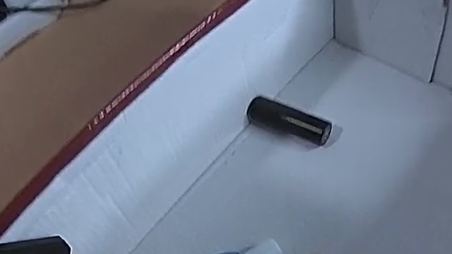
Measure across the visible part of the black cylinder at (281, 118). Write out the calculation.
Physical size ~ 5.7 cm
Opposite edges: (248, 106), (329, 136)
Size in pixels = sqrt((329 - 248)**2 + (136 - 106)**2) = 86 px
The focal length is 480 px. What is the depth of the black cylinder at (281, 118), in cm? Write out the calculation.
Distance from the camera = focal length * physical size / size in pixels = 480 * 5.7 / 86 = 31.8 cm
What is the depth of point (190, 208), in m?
0.29
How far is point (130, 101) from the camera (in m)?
0.21
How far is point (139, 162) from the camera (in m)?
0.24
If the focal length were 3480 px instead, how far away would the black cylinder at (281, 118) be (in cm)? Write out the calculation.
Distance from the camera = focal length * physical size / size in pixels = 3480 * 5.7 / 86 = 230.7 cm
